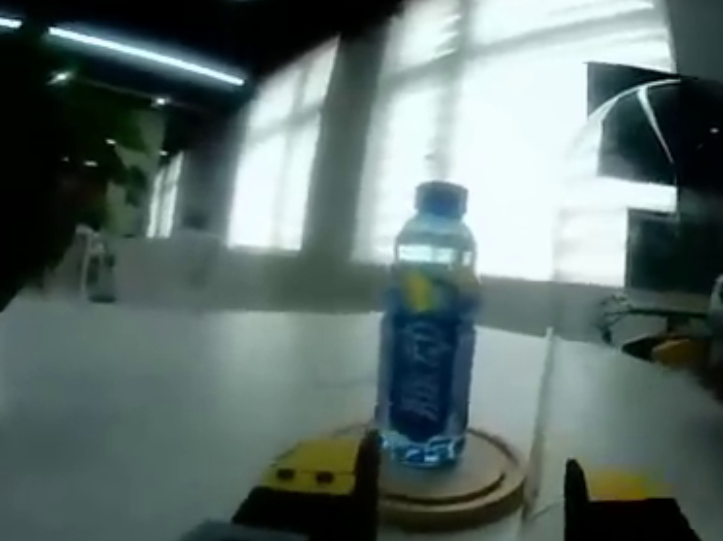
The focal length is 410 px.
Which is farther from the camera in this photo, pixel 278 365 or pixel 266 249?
pixel 266 249

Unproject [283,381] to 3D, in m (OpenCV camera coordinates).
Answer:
(-0.112, 0.149, 0.553)

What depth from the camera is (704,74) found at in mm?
950

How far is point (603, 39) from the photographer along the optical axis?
51.71 inches

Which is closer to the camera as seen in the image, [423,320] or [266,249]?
[423,320]

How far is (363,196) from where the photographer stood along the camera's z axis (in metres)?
2.517

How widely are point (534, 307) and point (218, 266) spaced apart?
5.422 ft

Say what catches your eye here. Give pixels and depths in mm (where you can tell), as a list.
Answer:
- clear glass dome cover [687, 264]
- blue Mizone bottle [429, 322]: 275 mm

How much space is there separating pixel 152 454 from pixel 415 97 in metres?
2.286

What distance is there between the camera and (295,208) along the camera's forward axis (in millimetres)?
3171

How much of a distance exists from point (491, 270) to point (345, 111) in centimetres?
166.8

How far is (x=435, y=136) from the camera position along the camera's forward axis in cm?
207.4

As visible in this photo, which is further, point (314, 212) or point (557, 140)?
point (314, 212)

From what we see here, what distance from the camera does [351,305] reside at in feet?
8.287

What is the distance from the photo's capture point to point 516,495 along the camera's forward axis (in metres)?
0.244

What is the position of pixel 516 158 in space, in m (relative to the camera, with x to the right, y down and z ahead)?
(0.660, -0.498, 1.663)

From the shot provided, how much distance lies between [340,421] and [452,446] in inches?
6.14

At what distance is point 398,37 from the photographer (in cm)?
240.9
